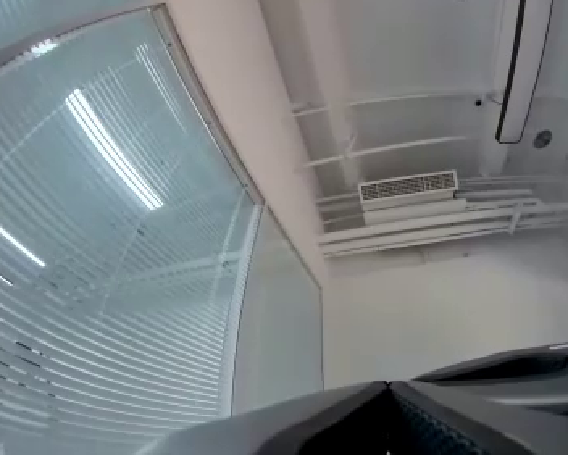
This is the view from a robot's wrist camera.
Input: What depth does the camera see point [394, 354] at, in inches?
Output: Roughly 70.6 in from the viewpoint.
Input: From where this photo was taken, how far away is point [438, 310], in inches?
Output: It's 74.4 in away.
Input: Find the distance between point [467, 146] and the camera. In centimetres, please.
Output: Estimated at 187.1 cm.
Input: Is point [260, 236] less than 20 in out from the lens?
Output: no
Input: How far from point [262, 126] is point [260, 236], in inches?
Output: Looks like 28.3 in.
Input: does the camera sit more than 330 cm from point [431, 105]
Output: no
